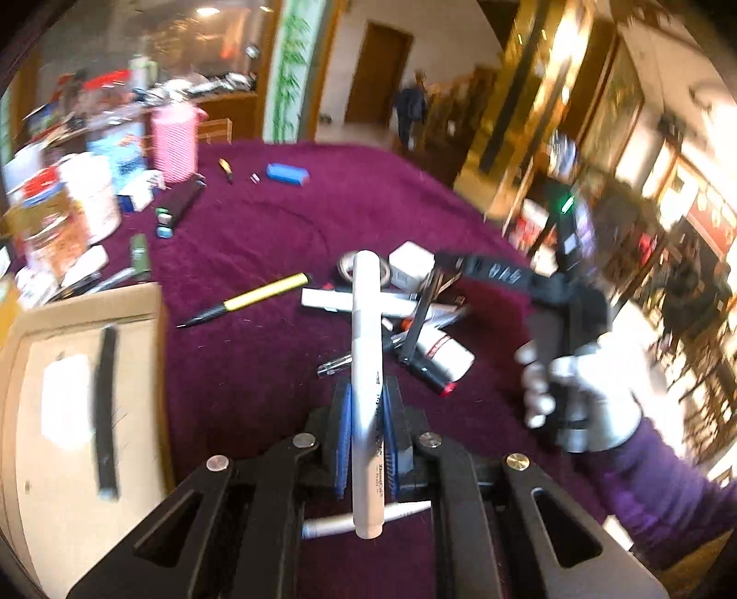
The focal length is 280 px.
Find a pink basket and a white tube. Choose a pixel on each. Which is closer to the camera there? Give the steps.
Pink basket: pixel (175, 123), depth ≈ 30.5 cm
White tube: pixel (367, 373), depth ≈ 11.0 cm
Comparison: 11.0 < 30.5
Answer: white tube
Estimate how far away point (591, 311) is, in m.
0.156
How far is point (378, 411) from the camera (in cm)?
10.7
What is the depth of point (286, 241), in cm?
32.7
